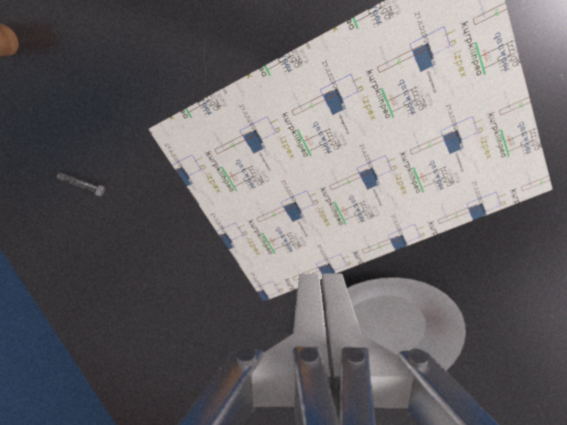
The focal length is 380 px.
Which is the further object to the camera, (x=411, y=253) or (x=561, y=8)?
(x=411, y=253)

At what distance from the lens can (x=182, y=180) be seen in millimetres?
356

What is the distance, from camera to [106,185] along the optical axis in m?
0.363

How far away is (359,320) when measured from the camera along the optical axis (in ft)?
1.367

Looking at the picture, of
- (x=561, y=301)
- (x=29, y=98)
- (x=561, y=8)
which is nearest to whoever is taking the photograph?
(x=561, y=8)

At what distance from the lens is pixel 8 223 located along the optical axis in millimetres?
387

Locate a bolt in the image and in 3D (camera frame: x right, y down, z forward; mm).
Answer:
(81, 184), at (-185, -26, 355)

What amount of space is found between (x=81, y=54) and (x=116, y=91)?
37 millimetres

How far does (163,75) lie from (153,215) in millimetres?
133

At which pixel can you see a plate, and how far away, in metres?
(409, 317), 0.412 metres

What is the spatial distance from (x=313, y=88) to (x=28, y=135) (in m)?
0.256

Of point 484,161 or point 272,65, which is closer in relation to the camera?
point 272,65

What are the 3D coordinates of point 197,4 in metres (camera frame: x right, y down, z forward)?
(-0.066, -0.159, 0.288)

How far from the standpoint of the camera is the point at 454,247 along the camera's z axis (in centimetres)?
37.4

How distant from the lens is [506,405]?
471 mm

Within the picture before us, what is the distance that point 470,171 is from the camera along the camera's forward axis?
0.338 metres

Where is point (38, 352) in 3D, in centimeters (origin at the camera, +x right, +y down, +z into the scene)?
(-102.5, 58.5, 164.8)

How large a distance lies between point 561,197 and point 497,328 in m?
0.158

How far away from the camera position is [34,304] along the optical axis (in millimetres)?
1529
